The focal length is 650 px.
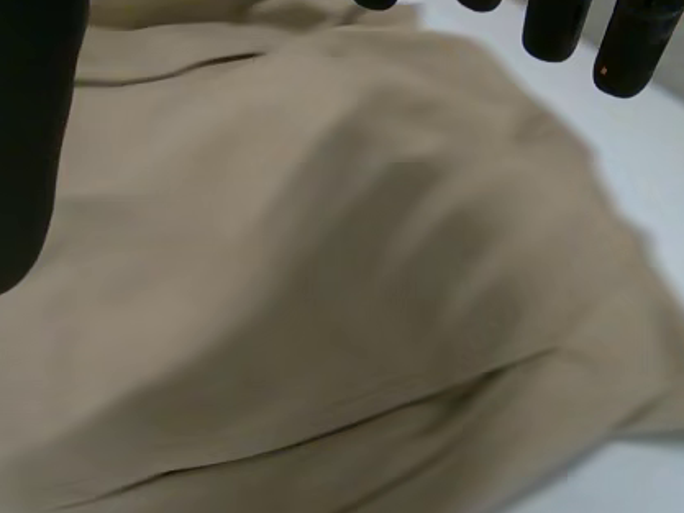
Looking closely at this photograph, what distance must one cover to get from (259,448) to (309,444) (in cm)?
1.6

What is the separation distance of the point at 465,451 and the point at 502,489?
0.017 m

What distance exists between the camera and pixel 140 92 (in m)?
0.306

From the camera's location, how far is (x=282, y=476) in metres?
0.193

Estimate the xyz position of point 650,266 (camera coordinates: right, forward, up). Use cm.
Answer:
(16.6, 34.4, -0.5)

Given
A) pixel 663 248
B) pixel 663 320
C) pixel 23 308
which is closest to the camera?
pixel 23 308

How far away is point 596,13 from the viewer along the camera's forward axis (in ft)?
2.122

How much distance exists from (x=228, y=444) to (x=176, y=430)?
0.016 meters

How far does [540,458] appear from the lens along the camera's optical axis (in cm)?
22.9

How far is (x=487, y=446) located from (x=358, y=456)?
0.162ft

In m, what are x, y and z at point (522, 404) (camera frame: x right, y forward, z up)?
(0.068, 0.244, -0.056)

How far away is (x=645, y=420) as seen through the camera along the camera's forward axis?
26.0 cm

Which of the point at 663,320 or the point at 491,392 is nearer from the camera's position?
the point at 491,392

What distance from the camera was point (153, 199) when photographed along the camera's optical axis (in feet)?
0.819

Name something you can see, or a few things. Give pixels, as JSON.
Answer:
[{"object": "tan cloth", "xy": [292, 322]}]

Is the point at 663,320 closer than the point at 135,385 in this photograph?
No

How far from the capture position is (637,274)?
1.064 feet

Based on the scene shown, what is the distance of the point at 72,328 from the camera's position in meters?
0.205
